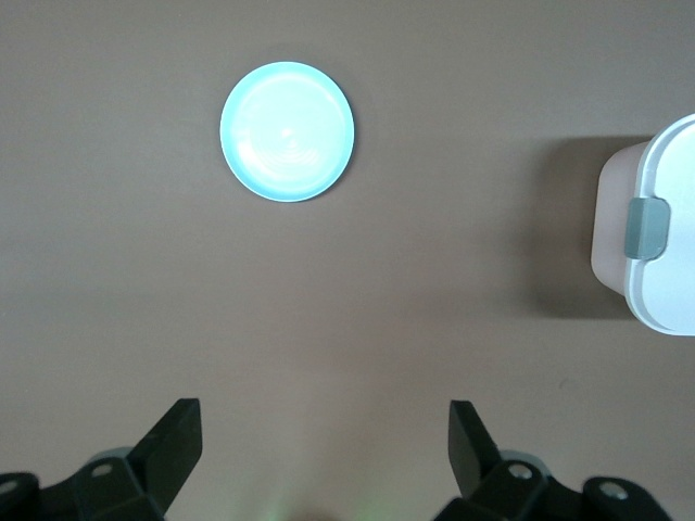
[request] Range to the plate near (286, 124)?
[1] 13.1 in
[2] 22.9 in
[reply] 2
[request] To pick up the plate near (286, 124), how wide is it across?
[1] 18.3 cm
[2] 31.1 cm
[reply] 1
